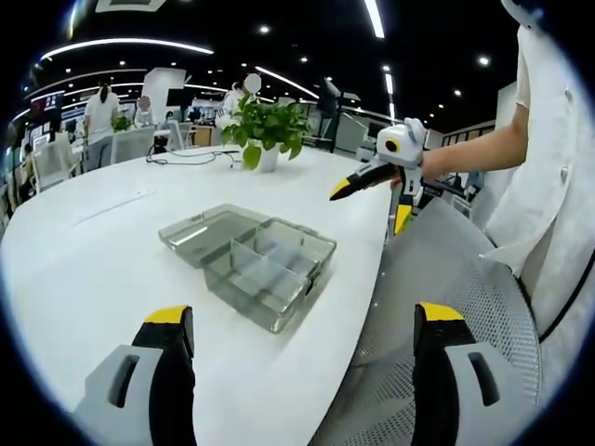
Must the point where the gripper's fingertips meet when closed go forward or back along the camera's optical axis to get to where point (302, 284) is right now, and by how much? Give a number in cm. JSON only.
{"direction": "forward", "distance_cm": 8.5}

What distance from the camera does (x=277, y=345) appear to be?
0.17 meters

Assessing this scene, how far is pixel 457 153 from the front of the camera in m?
0.25

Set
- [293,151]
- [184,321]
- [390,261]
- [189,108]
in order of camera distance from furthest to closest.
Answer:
[189,108] > [293,151] > [390,261] > [184,321]

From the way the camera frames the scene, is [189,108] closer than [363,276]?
No

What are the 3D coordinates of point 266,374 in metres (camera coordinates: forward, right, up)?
(0.141, -0.033, -0.143)

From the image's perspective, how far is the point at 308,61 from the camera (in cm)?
340.9

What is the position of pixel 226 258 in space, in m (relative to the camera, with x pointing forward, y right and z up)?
(0.240, -0.098, -0.047)

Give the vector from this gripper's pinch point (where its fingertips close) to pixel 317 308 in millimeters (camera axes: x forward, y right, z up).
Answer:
(113, 16, -50)

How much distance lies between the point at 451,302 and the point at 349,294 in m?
0.14

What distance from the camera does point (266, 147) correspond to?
2.221ft

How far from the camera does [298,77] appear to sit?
413.1 centimetres

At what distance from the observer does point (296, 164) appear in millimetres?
988

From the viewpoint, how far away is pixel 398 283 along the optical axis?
270 mm

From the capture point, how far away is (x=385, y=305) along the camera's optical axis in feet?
0.82

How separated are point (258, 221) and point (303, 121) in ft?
1.72

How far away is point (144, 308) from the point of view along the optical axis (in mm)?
158

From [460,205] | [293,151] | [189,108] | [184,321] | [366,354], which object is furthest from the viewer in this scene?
[189,108]

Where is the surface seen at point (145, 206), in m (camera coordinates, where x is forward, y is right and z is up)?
(0.354, -0.367, 0.037)

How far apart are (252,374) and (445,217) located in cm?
34.5

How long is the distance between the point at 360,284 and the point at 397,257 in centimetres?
10.3

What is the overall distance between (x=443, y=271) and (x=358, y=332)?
13.5 cm

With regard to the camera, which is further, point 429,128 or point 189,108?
point 429,128

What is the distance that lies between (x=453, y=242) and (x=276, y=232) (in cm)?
28.0

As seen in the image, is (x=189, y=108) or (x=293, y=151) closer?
(x=293, y=151)

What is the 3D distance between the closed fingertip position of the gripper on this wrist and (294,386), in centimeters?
9.6

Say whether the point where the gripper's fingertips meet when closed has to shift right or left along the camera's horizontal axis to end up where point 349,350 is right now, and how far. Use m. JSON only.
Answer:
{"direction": "right", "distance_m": 0.049}
